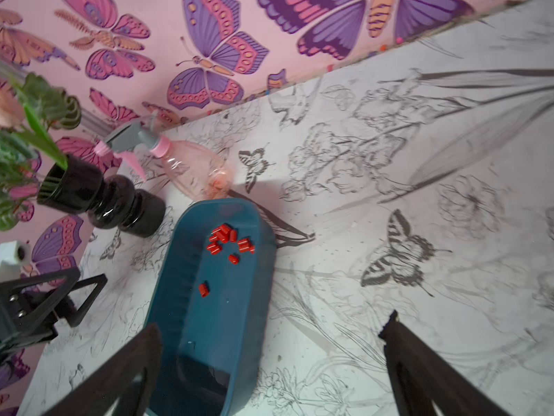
Q: the camera and the spot at pixel x=523, y=130 less than 10 centimeters apart? True or false?
A: false
Q: the camera and the spot at pixel x=54, y=110 less than 72 centimeters apart? True or false?
A: true
Q: the camera and the spot at pixel x=487, y=38 less than 50 centimeters apart? True or false?
A: true
Q: the camera and the spot at pixel x=201, y=349 less than 10 centimeters apart? True or false?
A: false
Q: the camera and the spot at pixel x=39, y=17 less than 100 centimeters apart? True or false?
A: true
